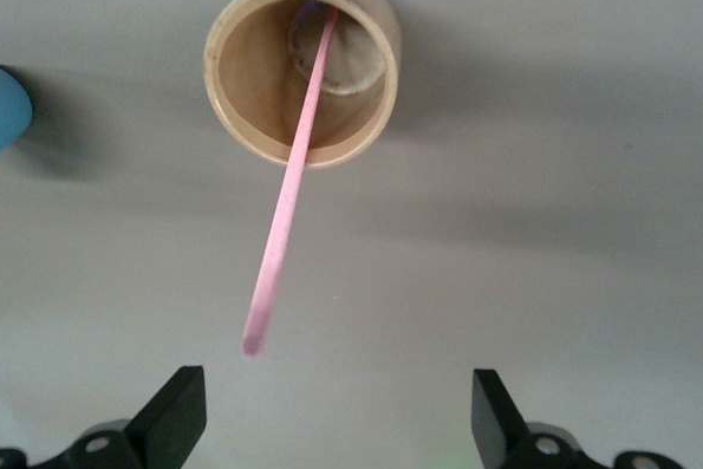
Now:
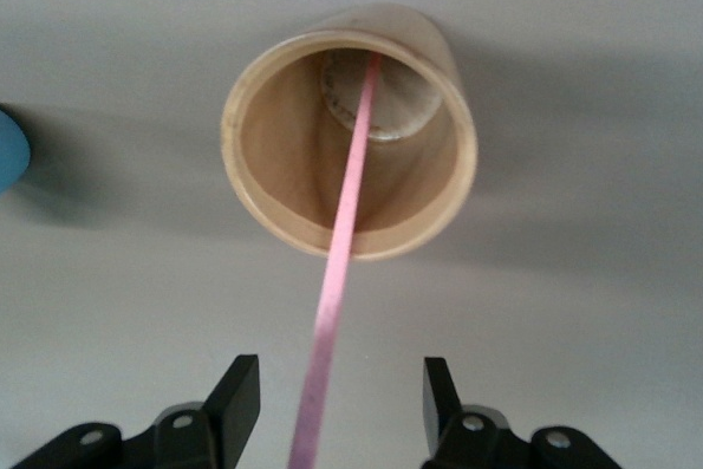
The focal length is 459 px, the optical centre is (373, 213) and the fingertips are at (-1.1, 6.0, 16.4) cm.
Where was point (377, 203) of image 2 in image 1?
[330, 132]
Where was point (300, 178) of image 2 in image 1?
[269, 112]
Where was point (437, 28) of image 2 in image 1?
out of view
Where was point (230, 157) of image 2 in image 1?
[211, 83]
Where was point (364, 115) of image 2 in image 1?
[320, 61]
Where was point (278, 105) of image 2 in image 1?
[250, 53]
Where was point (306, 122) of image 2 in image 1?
[275, 73]
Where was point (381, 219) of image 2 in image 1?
[331, 140]
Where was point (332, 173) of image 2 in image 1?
[296, 112]
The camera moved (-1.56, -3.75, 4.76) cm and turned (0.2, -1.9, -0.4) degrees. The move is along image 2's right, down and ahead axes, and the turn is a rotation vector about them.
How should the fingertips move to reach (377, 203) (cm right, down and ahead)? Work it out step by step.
Same point in image 1: (330, 132)
Lens distortion: small
Without the rotation = (330, 132) rotated by (-0.2, 1.9, 0.4) degrees = (346, 134)
Disparity in y = 134 − 203 = -69 px
Pixels from centre = 134 − 213 = -79 px
Depth = (focal length × move down − pixels from centre × move ahead) ÷ disparity = (459 × (-3.75) − (-79) × 4.76) ÷ (-69) = (-1721.25 − (-376.04)) ÷ (-69) = -1345.21 ÷ (-69) = 19.5 cm
Right of the camera = (x − centre x) × depth ÷ focal length = (377 − 373) × 19.5 ÷ 459 = 0.2 cm
Down from the camera = (y − centre y) × depth ÷ focal length = (203 − 213) × 19.5 ÷ 459 = -0.4 cm
Offset = (right, down, depth) − fingertips = (0.2, -0.4, 19.5) − (-1.1, 6.0, 16.4) = (1.3, -6.4, 3.1) cm
Between the fingers? no
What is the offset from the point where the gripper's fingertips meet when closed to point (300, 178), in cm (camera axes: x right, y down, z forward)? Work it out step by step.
Same point in image 1: (269, 112)
Lens distortion: small
Without the rotation = (269, 112) rotated by (-0.2, 1.9, 0.4) degrees = (286, 114)
Disparity in y = 114 − 178 = -64 px
Pixels from centre = 114 − 213 = -99 px
Depth = (focal length × move down − pixels from centre × move ahead) ÷ disparity = (459 × (-3.75) − (-99) × 4.76) ÷ (-64) = (-1721.25 − (-471.24)) ÷ (-64) = -1250.01 ÷ (-64) = 19.5 cm
Right of the camera = (x − centre x) × depth ÷ focal length = (300 − 373) × 19.5 ÷ 459 = -3.1 cm
Down from the camera = (y − centre y) × depth ÷ focal length = (178 − 213) × 19.5 ÷ 459 = -1.5 cm
Offset = (right, down, depth) − fingertips = (-3.1, -1.5, 19.5) − (-1.1, 6.0, 16.4) = (-2.0, -7.5, 3.1) cm
Between the fingers? no
